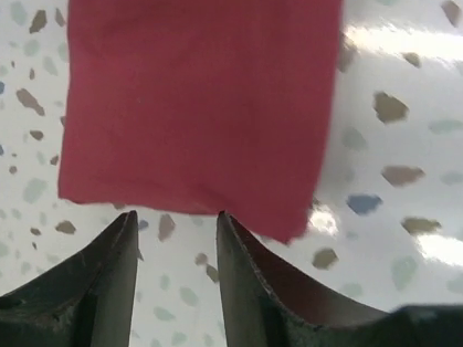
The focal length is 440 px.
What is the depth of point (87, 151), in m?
0.292
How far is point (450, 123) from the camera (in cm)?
23.2
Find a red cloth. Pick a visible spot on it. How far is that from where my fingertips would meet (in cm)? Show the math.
Where the fingertips would meet: at (176, 223), depth ≈ 14.9 cm
Red cloth: at (204, 7), depth ≈ 24.9 cm
Forward = object depth - fingertip depth = 24.9 - 14.9 = 10.0 cm
Right of the fingertips ≈ 1.6 cm
Down from the fingertips ≈ -11.2 cm
Straight-line distance = √(forward² + right² + down²) = √(10.0² + 1.6² + (-11.2)²) = 15.1 cm
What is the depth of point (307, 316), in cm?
6.5
